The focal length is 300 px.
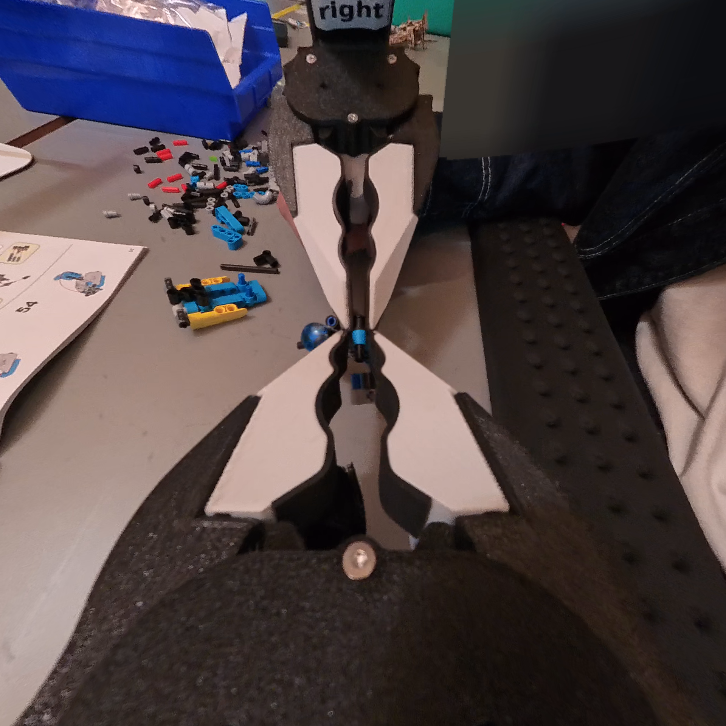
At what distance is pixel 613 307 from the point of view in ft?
1.08

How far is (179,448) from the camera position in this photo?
0.17m

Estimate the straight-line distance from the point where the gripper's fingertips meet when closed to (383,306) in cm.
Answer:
1.8

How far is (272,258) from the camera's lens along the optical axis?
26.3 centimetres

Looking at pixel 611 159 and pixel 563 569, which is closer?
pixel 563 569

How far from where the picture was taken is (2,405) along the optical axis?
162 millimetres

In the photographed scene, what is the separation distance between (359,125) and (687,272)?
0.922 feet

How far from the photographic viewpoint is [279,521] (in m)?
0.06

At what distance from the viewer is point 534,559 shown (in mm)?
55

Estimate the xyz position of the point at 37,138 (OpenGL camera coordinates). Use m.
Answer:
(-0.374, 0.258, -0.350)

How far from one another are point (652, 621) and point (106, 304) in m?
0.36

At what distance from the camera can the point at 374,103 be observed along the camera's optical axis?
0.530 feet

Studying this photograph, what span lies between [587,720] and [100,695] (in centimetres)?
6.0

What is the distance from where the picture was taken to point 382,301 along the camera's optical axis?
154 millimetres

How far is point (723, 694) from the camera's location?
120 millimetres

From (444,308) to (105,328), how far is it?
25.4 centimetres

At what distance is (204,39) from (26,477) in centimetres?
41.1

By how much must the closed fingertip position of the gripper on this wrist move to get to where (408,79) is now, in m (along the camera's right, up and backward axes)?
(0.025, 0.139, -0.012)

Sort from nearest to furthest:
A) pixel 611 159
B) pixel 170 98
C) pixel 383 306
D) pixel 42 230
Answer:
pixel 383 306
pixel 42 230
pixel 611 159
pixel 170 98

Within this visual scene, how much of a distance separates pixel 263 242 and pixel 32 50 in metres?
0.35

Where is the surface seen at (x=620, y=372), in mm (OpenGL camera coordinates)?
(177, -6, -210)

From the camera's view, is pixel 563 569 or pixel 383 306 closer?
pixel 563 569

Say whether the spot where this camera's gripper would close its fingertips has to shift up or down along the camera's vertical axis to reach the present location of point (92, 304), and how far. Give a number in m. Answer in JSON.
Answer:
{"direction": "up", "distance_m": 0.027}

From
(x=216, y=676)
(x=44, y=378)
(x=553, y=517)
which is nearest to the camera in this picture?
(x=216, y=676)

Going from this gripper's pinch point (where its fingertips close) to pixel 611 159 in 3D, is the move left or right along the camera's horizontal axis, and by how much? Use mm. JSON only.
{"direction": "right", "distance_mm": 233}

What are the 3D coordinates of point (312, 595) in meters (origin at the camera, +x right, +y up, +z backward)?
(-0.008, -0.036, -0.047)

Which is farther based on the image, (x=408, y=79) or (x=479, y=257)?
(x=479, y=257)
